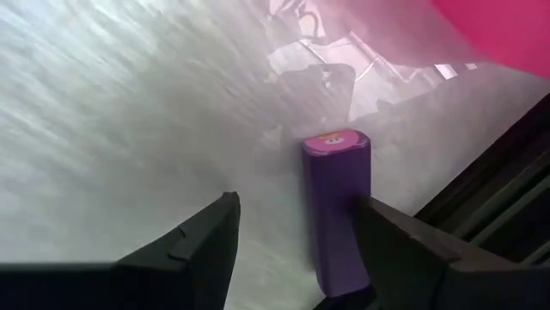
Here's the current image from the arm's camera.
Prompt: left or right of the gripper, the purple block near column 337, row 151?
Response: right

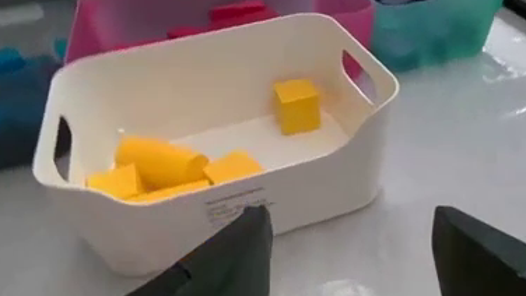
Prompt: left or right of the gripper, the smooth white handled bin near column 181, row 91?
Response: left

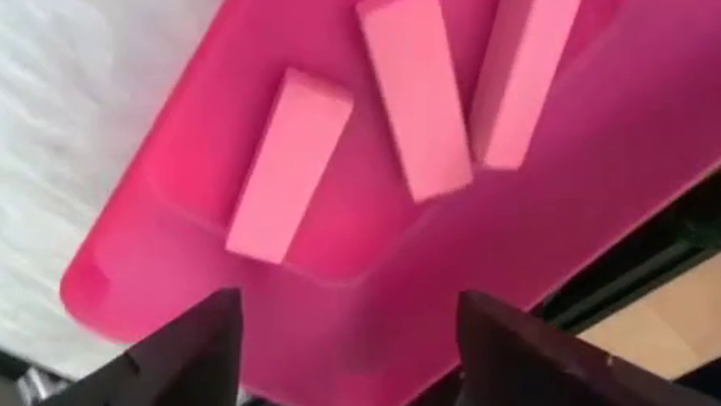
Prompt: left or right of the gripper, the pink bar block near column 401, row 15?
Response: right

